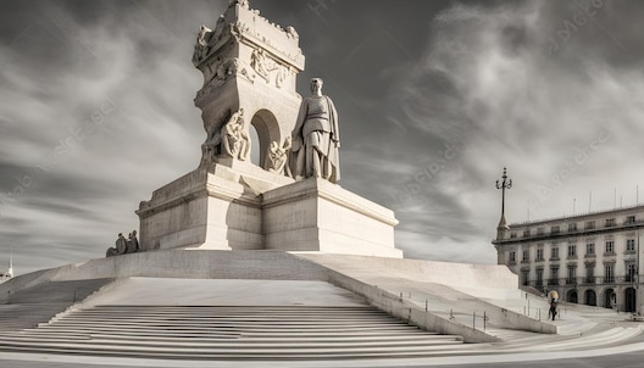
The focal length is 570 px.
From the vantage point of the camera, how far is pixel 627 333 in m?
18.5

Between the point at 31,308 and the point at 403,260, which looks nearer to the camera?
the point at 31,308

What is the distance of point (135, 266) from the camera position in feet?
64.8

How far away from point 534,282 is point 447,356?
57148mm

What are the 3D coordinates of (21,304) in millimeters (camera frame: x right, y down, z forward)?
(-9449, 3773, 17716)

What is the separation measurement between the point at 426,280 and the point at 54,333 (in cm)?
1197

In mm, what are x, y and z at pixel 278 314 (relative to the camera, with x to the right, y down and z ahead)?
(-1032, 3117, 13430)

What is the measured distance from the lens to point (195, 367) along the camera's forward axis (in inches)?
380

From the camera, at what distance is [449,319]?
13.1m

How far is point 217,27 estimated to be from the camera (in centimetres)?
3188

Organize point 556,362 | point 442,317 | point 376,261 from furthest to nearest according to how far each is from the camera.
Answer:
point 376,261 → point 442,317 → point 556,362

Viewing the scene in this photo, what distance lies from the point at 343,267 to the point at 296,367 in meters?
8.31

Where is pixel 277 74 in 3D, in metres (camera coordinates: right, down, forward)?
(-2.54, -6.21, 32.43)

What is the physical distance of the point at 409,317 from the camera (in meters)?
13.4

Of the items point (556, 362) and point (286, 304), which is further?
point (286, 304)

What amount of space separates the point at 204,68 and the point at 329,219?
1426cm

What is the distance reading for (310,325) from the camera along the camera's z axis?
12.6 metres

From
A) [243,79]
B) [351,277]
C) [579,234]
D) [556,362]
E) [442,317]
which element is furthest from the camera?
[579,234]

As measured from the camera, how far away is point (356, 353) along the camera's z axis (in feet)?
35.7

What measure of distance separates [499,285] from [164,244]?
15.1m

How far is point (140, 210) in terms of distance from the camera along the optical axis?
29.5m

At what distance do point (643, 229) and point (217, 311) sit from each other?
53.4 meters

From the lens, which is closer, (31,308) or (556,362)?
(556,362)
